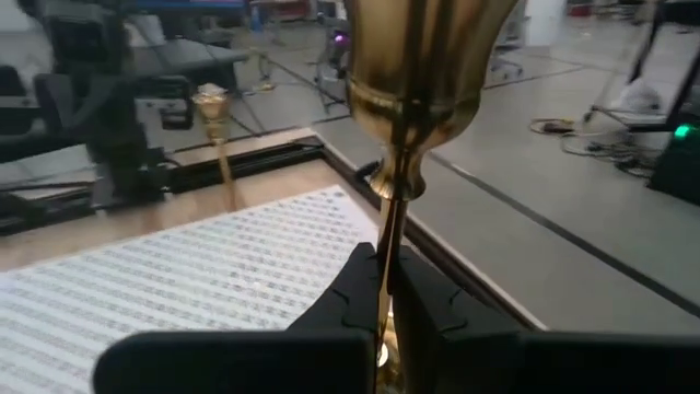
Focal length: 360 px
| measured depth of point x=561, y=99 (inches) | 147.9 |
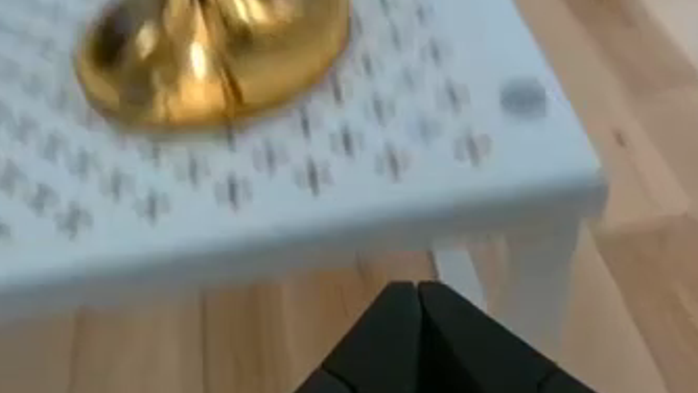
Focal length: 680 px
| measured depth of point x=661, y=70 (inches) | 14.8 |
